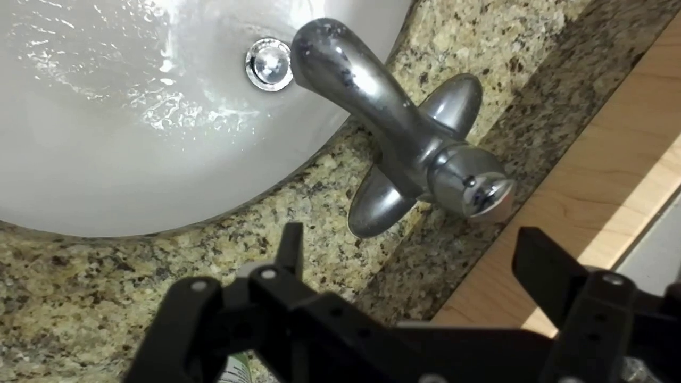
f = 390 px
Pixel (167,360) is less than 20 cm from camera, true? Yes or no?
Yes
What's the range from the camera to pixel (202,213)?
Approximately 30.1 cm
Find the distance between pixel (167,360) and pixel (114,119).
Approximately 23.0 cm
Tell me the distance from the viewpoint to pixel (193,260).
Approximately 29.4 cm
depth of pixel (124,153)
Approximately 27.0 cm
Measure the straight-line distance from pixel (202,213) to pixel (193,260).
Approximately 3.6 cm
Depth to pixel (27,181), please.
Approximately 25.4 cm
